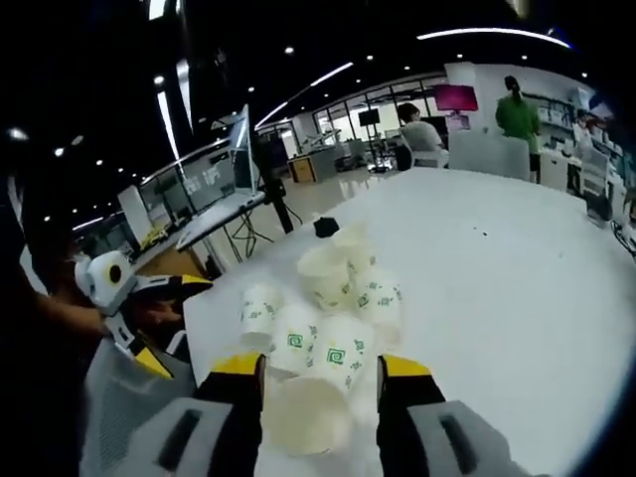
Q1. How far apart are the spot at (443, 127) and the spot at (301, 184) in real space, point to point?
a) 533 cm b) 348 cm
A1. b

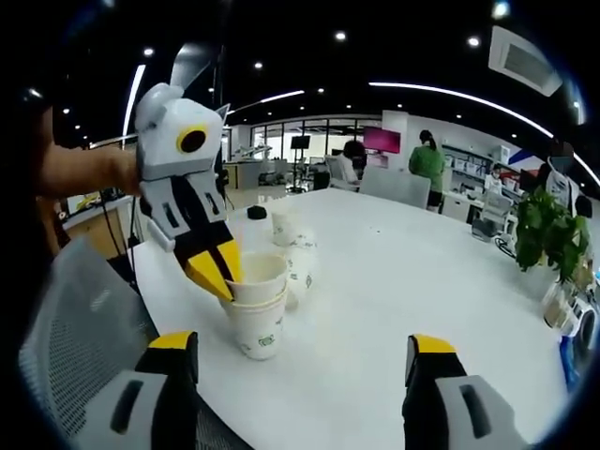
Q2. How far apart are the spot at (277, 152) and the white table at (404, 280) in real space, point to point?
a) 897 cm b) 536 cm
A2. b

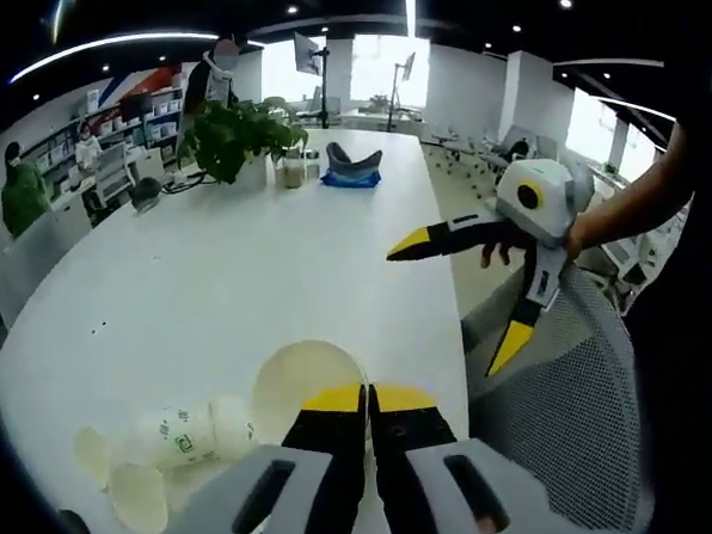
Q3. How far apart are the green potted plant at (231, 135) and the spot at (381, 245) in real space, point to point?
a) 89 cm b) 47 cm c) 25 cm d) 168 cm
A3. b

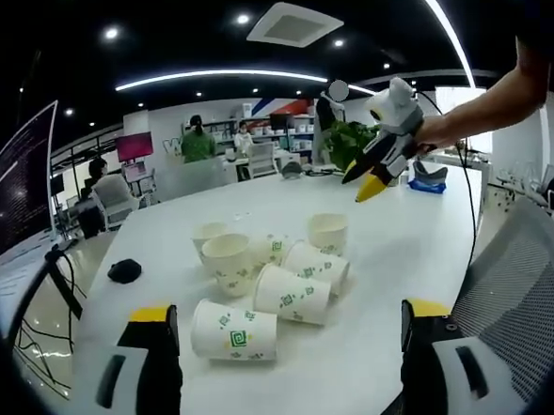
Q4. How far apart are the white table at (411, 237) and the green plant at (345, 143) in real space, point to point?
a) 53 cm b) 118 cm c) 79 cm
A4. a

